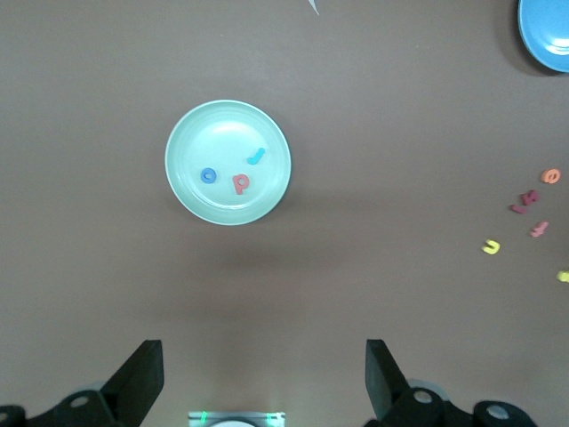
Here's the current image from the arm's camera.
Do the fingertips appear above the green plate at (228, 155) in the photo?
No

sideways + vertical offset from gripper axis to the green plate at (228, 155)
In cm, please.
Left: 9 centimeters, then up: 13 centimeters

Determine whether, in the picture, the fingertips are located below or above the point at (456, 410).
Above

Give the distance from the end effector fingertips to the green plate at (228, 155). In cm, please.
Around 44 centimeters

